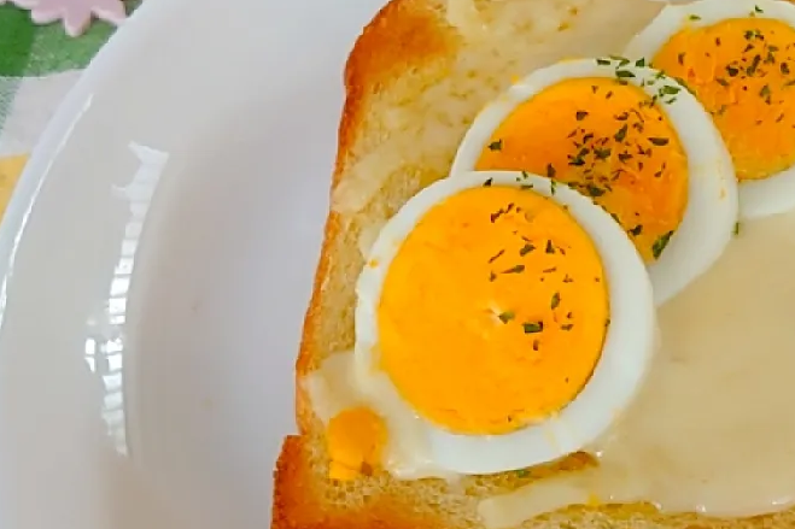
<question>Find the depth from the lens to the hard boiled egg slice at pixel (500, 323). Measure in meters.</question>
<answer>around 0.320 metres</answer>
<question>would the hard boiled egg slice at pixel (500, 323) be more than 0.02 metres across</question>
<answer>yes</answer>
